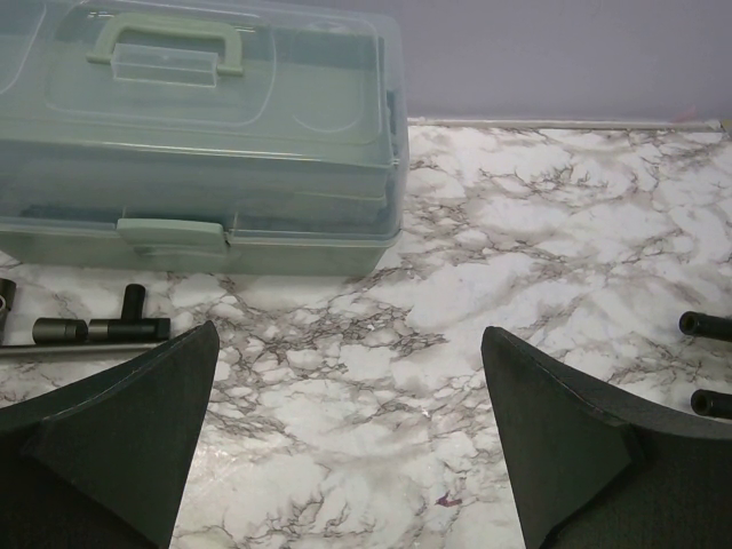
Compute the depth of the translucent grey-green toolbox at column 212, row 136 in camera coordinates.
0.345 m
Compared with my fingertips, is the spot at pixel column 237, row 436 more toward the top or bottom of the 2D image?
Bottom
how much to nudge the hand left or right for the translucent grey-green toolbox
Left: 0.115 m
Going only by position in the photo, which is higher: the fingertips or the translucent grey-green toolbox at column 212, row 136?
The translucent grey-green toolbox at column 212, row 136
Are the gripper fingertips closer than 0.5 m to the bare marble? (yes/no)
Yes
